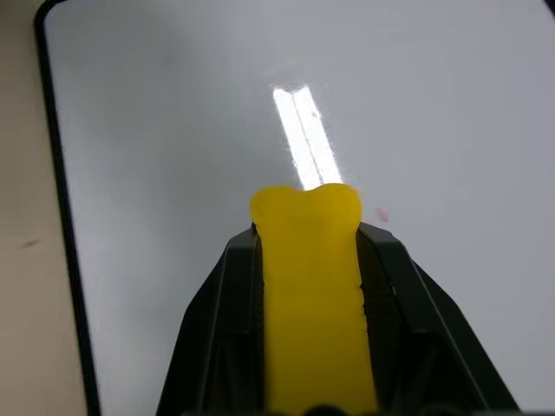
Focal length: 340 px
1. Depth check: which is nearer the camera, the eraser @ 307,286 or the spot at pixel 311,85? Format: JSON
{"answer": "eraser @ 307,286"}
